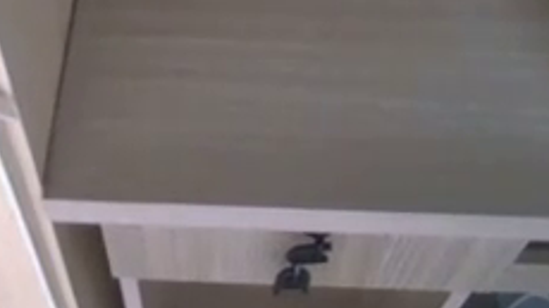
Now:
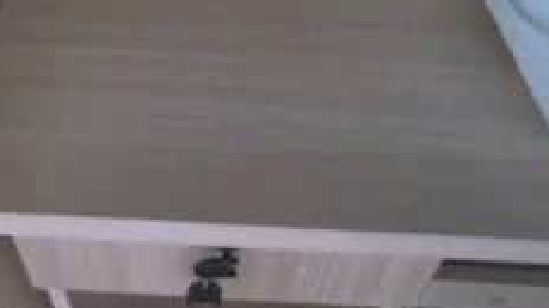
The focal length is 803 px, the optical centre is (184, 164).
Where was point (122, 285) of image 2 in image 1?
[204, 274]
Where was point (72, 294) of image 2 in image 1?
[144, 285]
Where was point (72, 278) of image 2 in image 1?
[155, 267]
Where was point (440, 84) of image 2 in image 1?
[521, 70]
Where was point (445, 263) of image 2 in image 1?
[530, 246]
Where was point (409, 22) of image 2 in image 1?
[485, 10]
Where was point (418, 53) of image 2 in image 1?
[497, 40]
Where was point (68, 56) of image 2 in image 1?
[152, 46]
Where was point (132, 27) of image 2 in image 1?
[213, 17]
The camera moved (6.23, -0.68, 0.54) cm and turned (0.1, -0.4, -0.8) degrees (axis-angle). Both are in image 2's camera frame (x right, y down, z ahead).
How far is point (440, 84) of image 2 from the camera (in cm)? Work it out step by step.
Match in image 1: (521, 70)
Lens distortion: small
With the camera's turn undone = (521, 70) rotated by (-0.1, 0.4, 0.8) degrees = (529, 76)
Parallax in x = 529 − 440 = 89 px
Pixels from centre = 529 − 184 = 345 px
Depth = (focal length × move right − pixels from centre × move ahead) ÷ parallax = (803 × 6.23 − 345 × 0.54) ÷ 89 = (5002.69 − 186.3) ÷ 89 = 4816.39 ÷ 89 = 54.1 cm
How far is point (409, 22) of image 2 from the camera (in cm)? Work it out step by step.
Match in image 1: (485, 10)
Lens distortion: small
With the camera's turn undone = (485, 10) rotated by (-0.1, 0.4, 0.8) degrees = (493, 15)
Parallax in x = 493 − 409 = 84 px
Pixels from centre = 493 − 184 = 309 px
Depth = (focal length × move right − pixels from centre × move ahead) ÷ parallax = (803 × 6.23 − 309 × 0.54) ÷ 84 = (5002.69 − 166.86) ÷ 84 = 4835.83 ÷ 84 = 57.6 cm
